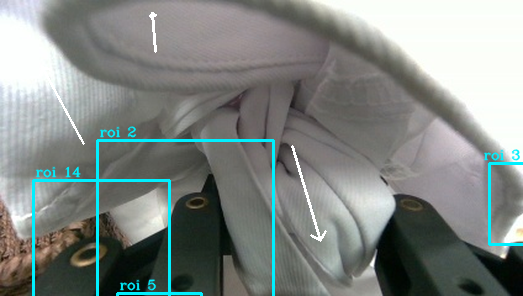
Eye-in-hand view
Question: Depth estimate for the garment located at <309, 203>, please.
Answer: approx. 0.069 m

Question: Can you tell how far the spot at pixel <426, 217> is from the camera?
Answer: approx. 0.068 m

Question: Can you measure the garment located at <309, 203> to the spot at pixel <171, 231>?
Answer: approx. 0.034 m

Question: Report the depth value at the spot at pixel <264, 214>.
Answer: approx. 0.069 m

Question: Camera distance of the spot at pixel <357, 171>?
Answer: approx. 0.074 m

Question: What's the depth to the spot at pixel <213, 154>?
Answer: approx. 0.078 m

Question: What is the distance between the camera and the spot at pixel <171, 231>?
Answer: approx. 0.063 m

